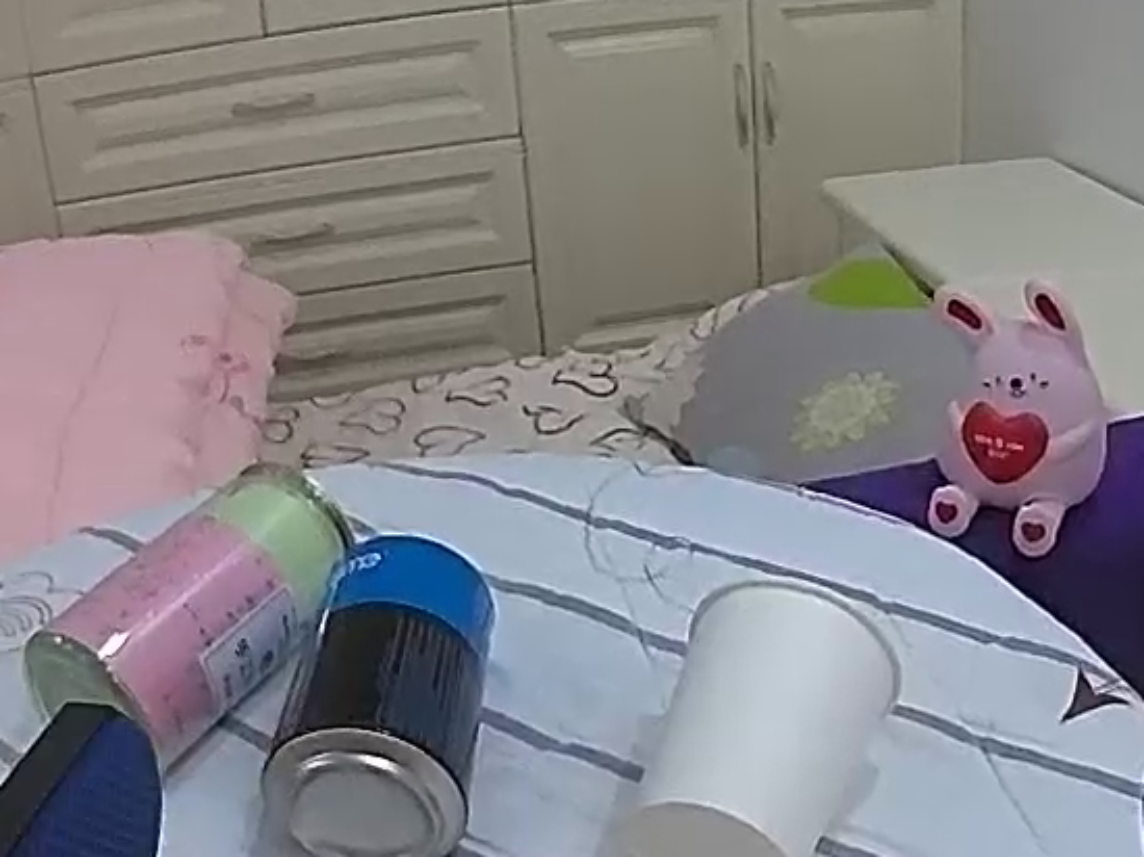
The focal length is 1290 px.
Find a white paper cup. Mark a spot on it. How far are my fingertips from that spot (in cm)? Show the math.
Where the fingertips would meet: pixel (653, 726), depth: about 12.9 cm
White paper cup: pixel (787, 687), depth: about 37.1 cm
Forward = object depth - fingertip depth = 37.1 - 12.9 = 24.2 cm
Right of the fingertips: about 4.2 cm
Down from the fingertips: about 5.7 cm
Total distance = sqrt(forward^2 + right^2 + down^2) = sqrt(24.2^2 + 4.2^2 + 5.7^2) = 25.2 cm
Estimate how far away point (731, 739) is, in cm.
35.8
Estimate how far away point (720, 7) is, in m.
2.091
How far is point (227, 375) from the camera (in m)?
1.372
